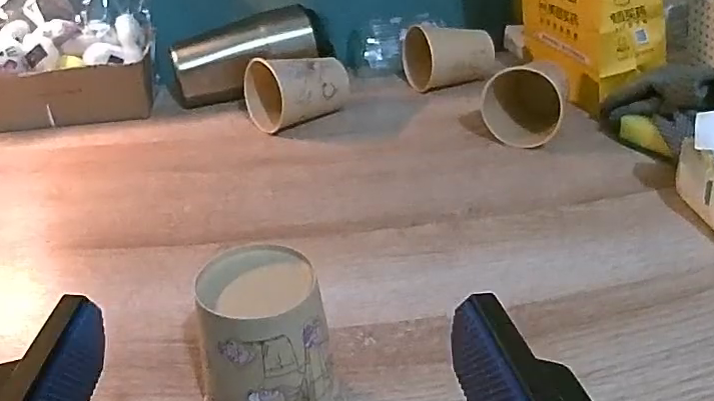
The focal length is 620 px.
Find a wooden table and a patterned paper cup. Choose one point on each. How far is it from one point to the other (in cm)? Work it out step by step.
Wooden table: at (107, 205), depth ≈ 48.6 cm
Patterned paper cup: at (272, 355), depth ≈ 24.2 cm
Offset across the image ≈ 14.0 cm
Depth offset = 48.6 - 24.2 = 24.4 cm
Total distance = √(offset across the image² + depth offset²) = √(14.0² + 24.4²) = 28.1 cm
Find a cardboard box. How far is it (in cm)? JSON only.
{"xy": [42, 85], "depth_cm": 61.9}
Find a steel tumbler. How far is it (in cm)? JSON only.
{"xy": [234, 62], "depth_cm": 63.9}
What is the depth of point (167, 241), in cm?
43.6
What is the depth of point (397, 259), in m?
0.389
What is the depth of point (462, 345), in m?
0.112
